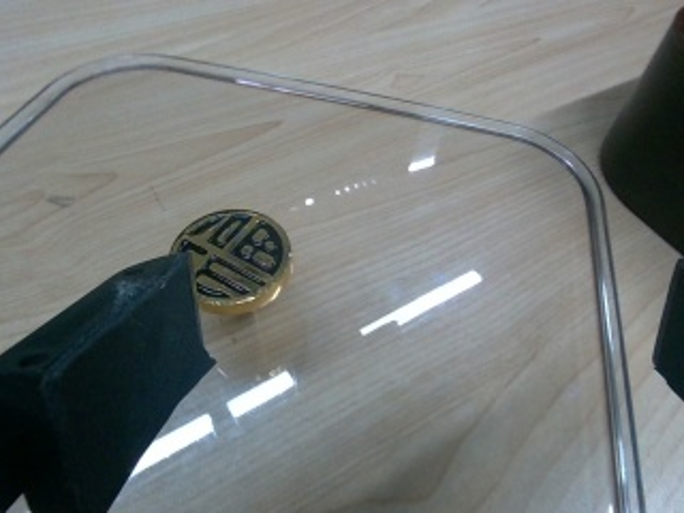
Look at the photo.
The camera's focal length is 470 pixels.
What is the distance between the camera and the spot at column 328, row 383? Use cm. About 14.4 centimeters.
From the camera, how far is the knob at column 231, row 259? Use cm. About 13.0 centimeters.
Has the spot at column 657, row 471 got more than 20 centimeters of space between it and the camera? No.
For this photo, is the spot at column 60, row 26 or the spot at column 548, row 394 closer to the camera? The spot at column 548, row 394.
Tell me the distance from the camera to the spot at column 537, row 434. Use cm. About 13.5 centimeters.
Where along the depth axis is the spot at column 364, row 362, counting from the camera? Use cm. About 14.8 centimeters.
